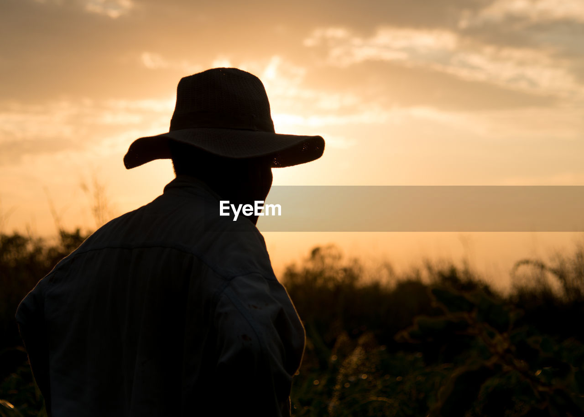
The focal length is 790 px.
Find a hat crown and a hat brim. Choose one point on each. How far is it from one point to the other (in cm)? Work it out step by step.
Hat crown: pixel (222, 101), depth ≈ 146.1 cm
Hat brim: pixel (229, 145), depth ≈ 137.2 cm
Offset in the image plane ≈ 9.0 cm
Depth offset = 146.1 - 137.2 = 8.9 cm
Total distance = sqrt(offset in the image plane^2 + depth offset^2) = sqrt(9.0^2 + 8.9^2) = 12.7 cm
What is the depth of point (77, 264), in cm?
138.1
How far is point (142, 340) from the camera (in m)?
1.254
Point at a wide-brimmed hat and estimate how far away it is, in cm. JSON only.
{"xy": [225, 122], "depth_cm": 145.5}
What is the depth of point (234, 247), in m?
1.225
